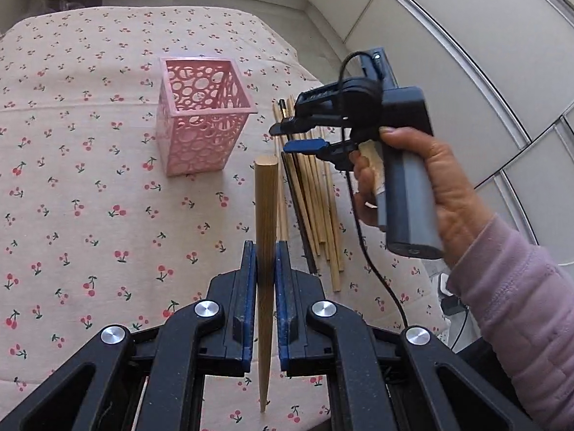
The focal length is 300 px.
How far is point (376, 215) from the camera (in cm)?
25.9
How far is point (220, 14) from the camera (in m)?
0.519
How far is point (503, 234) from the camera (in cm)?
19.2
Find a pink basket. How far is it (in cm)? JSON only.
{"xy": [195, 123], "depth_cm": 24.4}
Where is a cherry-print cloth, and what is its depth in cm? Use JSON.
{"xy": [54, 229], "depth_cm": 22.6}
